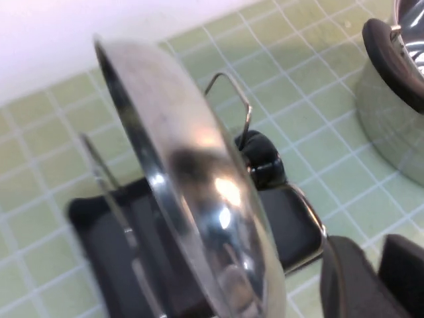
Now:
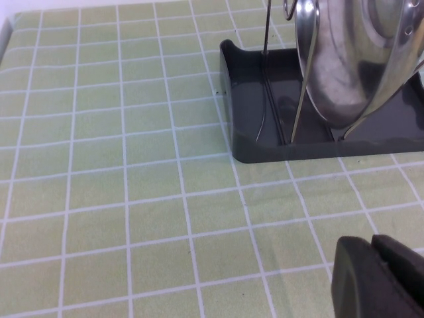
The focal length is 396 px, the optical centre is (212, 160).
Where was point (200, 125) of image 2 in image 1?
[78, 316]
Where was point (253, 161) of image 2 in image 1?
out of view
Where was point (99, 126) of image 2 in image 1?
out of view
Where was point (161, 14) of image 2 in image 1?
out of view
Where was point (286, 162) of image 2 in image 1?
out of view
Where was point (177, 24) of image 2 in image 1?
[8, 155]
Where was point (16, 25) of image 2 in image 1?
out of view
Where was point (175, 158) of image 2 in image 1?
out of view
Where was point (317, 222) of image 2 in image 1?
out of view
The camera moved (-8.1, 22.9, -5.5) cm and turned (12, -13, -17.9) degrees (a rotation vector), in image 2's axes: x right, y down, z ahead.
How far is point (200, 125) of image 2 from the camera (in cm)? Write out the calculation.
Same point in image 1: (78, 316)
Lens distortion: small
Without the rotation = (78, 316) rotated by (-12, 13, 17.9) degrees = (108, 368)
Parallax in y = 368 - 125 = 243 px
Pixels from centre = 368 - 160 = 208 px
Depth = (focal length · move down - pixels from centre · move ahead) / parallax = (396 · 22.9 - 208 · (-5.5)) / 243 = (9068.4 - (-1144)) / 243 = 10212.4 / 243 = 42.0 cm
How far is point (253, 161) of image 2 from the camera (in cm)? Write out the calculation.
Same point in image 1: out of view, so can't triangulate
Depth ≈ 38.3 cm
